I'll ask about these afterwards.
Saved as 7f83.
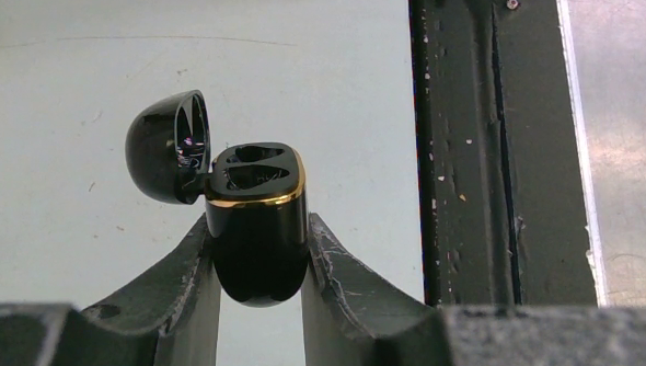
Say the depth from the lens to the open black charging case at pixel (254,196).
approximately 98 mm
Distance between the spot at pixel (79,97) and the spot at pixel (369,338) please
approximately 352 mm
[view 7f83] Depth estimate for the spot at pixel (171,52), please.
approximately 355 mm
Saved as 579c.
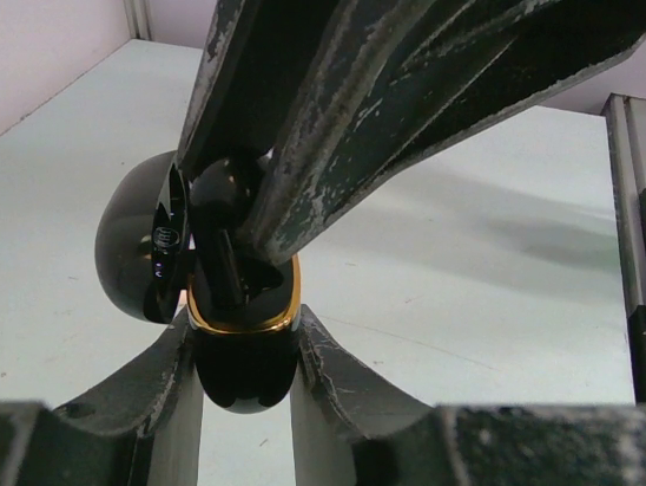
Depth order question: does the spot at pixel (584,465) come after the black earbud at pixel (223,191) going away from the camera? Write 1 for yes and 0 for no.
0
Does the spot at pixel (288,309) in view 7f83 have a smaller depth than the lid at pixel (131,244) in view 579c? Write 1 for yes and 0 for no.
0
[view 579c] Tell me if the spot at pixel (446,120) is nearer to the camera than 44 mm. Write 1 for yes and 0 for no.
0
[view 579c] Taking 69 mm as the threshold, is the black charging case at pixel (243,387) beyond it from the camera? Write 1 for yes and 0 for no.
1
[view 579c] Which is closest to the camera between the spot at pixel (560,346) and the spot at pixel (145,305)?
the spot at pixel (145,305)
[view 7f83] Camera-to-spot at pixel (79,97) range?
approximately 335 mm
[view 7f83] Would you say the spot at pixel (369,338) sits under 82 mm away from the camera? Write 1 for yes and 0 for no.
1
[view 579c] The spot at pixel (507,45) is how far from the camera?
approximately 95 mm
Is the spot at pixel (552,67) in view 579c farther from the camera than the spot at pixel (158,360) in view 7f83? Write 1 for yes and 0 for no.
1
